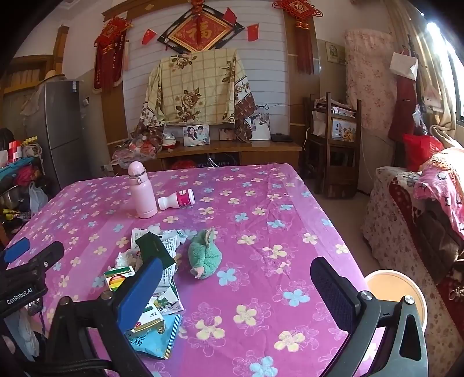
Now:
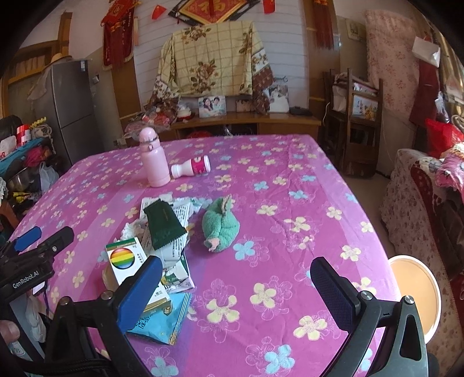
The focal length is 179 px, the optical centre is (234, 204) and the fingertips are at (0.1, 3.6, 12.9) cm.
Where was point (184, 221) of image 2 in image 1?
[172, 252]
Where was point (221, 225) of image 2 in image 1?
[205, 256]
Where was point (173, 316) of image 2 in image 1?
[166, 334]
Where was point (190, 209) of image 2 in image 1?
[177, 240]
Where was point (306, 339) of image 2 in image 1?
[286, 351]
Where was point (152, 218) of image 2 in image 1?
[144, 249]
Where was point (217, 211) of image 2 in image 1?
[201, 242]
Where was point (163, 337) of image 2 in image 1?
[158, 352]
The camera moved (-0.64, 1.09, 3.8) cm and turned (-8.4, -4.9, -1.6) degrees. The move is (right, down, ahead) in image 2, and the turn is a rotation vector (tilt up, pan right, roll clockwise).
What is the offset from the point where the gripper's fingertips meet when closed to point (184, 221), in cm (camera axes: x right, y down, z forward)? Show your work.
In image 1: (172, 252)
Lens distortion: small
Without the rotation = (172, 252) rotated by (8.4, 4.9, 1.6) degrees = (189, 222)
Parallax in x = 189 - 184 = 5 px, too small to triangulate
Depth ≈ 28.0 cm
Right of the camera ≈ -8.2 cm
Down from the camera ≈ 2.7 cm
Offset = (right, down, depth) - fingertips = (-8.2, 2.7, 28.0) - (0.1, 3.6, 12.9) = (-8.3, -0.9, 15.1) cm
Between the fingers? no
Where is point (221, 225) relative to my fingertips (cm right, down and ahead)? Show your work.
In image 1: (205, 256)
Lens distortion: small
Without the rotation = (205, 256) rotated by (8.4, 4.9, 1.6) degrees = (220, 228)
Parallax in y = 228 - 225 = 3 px, too small to triangulate
Depth ≈ 27.7 cm
Right of the camera = (x - centre x) · depth / focal length = (221 - 234) · 27.7 / 179 = -2.0 cm
Down from the camera = (y - centre y) · depth / focal length = (225 - 204) · 27.7 / 179 = 3.2 cm
Offset = (right, down, depth) - fingertips = (-2.0, 3.2, 27.7) - (0.1, 3.6, 12.9) = (-2.1, -0.4, 14.8) cm
Between the fingers? no
